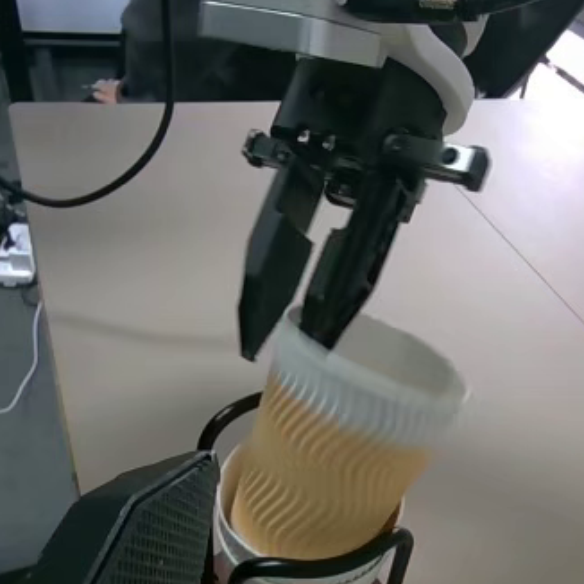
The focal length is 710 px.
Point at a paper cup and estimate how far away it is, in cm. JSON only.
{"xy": [353, 416], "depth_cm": 22.0}
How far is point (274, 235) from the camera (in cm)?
24.7
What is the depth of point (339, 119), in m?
0.230
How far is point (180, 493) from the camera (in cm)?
8.9
